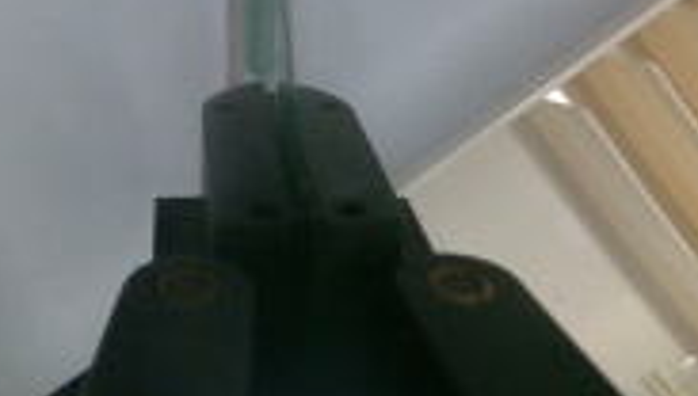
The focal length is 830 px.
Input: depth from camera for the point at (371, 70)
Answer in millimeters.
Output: 327 millimeters
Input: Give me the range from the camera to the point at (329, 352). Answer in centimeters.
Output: 8.7 centimeters
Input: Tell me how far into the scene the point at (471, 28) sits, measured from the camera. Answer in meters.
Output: 0.328 meters
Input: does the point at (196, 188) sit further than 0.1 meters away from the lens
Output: yep
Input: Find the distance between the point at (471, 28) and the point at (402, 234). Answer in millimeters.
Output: 254 millimeters
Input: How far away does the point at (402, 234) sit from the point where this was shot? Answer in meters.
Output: 0.087 meters
